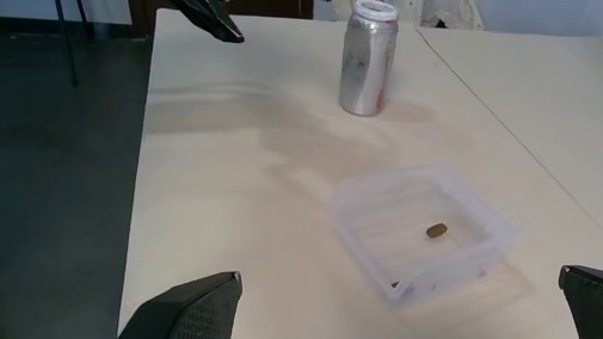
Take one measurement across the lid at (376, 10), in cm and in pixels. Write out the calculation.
Physical size ≈ 4.2 cm
Endpoints: (354, 5), (396, 15)
Size in pixels = sqrt((396 - 354)^2 + (15 - 5)^2) = 43 px
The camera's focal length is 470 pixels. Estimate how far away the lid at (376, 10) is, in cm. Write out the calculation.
Depth = focal length * physical size / size in pixels = 470 * 4.2 / 43 = 45.9 cm
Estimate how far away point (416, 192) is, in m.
0.423
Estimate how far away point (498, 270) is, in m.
0.366
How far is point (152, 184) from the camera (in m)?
0.383
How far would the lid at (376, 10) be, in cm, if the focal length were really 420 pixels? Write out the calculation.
Depth = focal length * physical size / size in pixels = 420 * 4.2 / 43 = 41.0 cm
